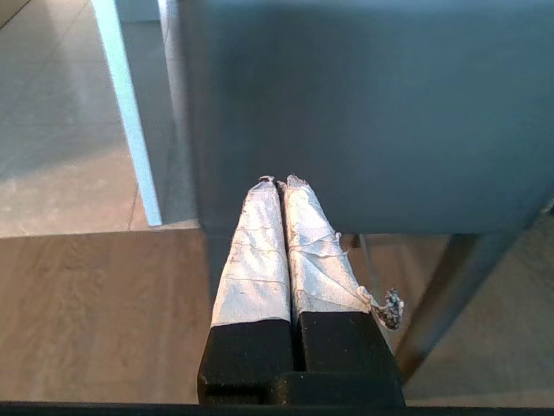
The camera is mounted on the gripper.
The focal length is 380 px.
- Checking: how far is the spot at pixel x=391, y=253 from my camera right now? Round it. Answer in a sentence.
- The spot at pixel x=391, y=253 has a depth from the camera of 110 centimeters.
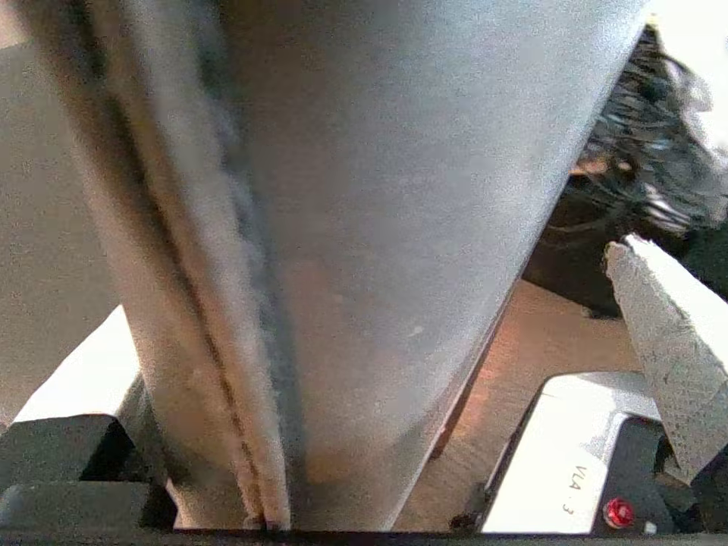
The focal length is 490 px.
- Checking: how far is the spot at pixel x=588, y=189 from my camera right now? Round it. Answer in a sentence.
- The spot at pixel x=588, y=189 has a depth from the camera of 90 centimeters.
